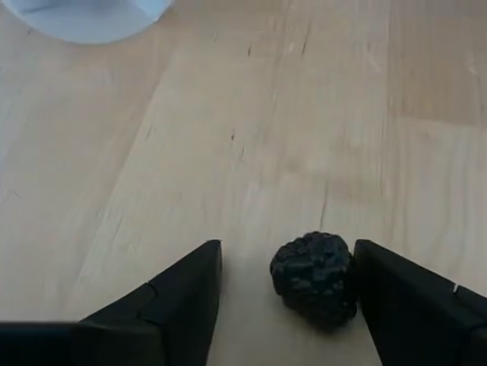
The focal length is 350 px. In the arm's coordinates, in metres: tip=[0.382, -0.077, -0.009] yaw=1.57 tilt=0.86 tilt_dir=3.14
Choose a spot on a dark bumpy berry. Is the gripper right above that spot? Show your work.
Dark bumpy berry: at (315, 276)
Going straight down, the gripper lands at: (280, 258)
Error right in the image ~ 0.007 m
Error up in the image ~ -0.011 m
Image right, in the arm's axes = (cos(yaw), sin(yaw)) = (cos(1.57), sin(1.57)) = (0.001, 1.000)
Image up, in the arm's axes = (-sin(yaw), cos(yaw)) = (-1.000, 0.001)
Move = error right * image right + error up * image up = 0.007 * (0.001, 1.000) + (-0.011) * (-1.000, 0.001) = (0.011, 0.007) m
Target = tip + move = (0.382, -0.077) + (0.011, 0.007) = (0.393, -0.070) m
Distance to move = sqrt(0.011**2 + 0.007**2) = 0.013 m
Lined up (within 0.02 m)? 0.013 < 0.02, so yes
